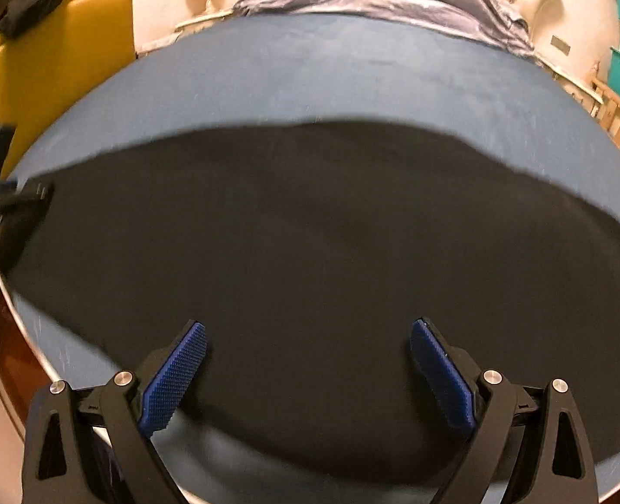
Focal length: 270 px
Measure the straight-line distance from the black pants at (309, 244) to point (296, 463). Approximately 112 millimeters.
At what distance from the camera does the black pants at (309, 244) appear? Approximately 147 millimeters.
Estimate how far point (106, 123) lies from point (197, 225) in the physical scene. Approximately 356 millimeters.
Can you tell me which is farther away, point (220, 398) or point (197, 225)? Point (197, 225).
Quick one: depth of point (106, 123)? Approximately 303 millimeters.
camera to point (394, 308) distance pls Approximately 124 millimeters.
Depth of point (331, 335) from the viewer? Approximately 119 millimeters.
